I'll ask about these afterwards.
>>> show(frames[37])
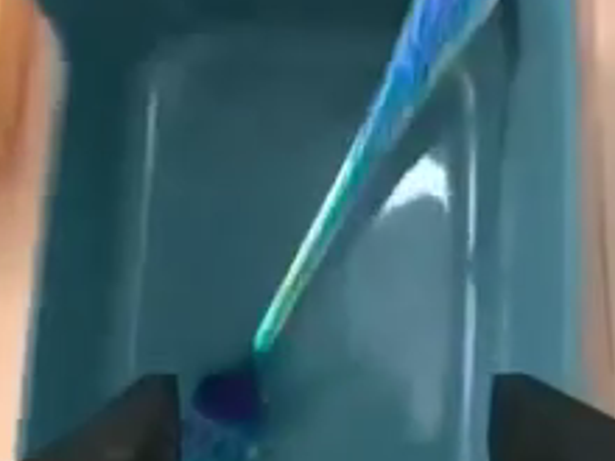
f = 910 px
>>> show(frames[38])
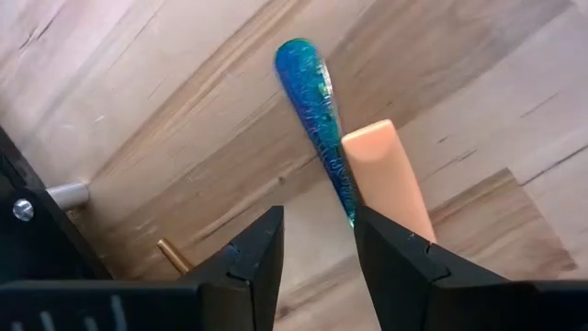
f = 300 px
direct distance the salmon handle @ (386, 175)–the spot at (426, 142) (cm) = 2.3
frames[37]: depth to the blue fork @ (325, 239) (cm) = 29.6
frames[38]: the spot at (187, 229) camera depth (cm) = 14.2
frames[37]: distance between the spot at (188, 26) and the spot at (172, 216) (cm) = 6.4
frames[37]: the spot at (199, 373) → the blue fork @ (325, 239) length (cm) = 6.0
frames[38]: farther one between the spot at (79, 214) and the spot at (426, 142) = spot at (79, 214)
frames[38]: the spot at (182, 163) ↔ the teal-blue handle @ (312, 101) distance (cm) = 6.7
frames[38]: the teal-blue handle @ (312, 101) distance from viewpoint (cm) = 11.4
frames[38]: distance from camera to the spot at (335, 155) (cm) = 11.5
